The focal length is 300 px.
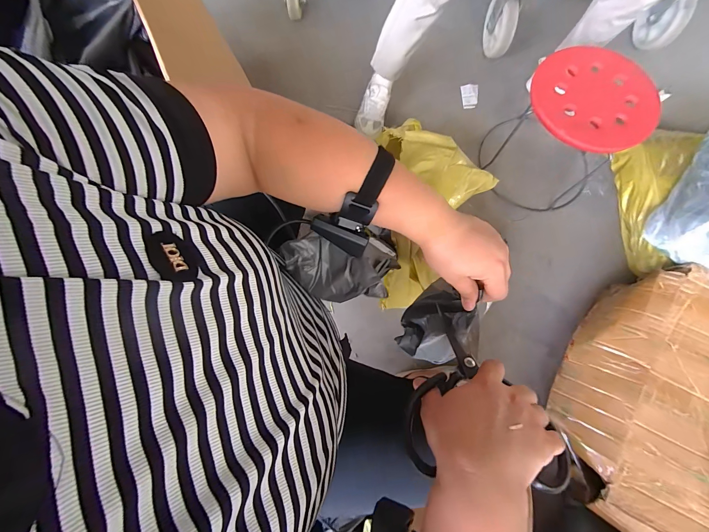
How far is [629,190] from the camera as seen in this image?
0.894 m

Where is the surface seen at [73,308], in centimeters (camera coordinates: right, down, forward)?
(-15.0, 2.3, 16.1)

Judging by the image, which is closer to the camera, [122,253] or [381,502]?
[122,253]

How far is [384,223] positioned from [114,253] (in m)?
0.231

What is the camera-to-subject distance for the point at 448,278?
1.124 ft

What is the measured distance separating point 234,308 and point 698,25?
6.584 ft

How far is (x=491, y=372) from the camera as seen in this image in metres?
0.302

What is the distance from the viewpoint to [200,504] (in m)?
0.174

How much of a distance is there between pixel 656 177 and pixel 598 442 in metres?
0.712

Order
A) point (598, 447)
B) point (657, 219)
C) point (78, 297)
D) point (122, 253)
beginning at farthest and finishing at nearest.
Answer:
point (657, 219) → point (598, 447) → point (122, 253) → point (78, 297)

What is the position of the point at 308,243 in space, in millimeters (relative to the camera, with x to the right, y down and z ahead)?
(-60, -29, 388)

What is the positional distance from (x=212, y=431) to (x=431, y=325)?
0.953ft

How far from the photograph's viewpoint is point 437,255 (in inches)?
12.87

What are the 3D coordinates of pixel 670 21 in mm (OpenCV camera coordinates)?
(1080, -834, 1030)

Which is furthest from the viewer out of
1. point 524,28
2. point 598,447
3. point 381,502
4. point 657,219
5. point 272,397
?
point 524,28

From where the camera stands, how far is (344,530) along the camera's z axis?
1.748 ft

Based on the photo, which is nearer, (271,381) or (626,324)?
(271,381)

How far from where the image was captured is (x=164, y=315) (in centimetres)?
19.6

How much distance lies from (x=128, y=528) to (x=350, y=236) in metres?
0.280

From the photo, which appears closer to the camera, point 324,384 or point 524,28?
point 324,384

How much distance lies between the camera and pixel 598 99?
767 mm

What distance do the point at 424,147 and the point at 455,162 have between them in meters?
0.096

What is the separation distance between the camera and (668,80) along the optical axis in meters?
1.275
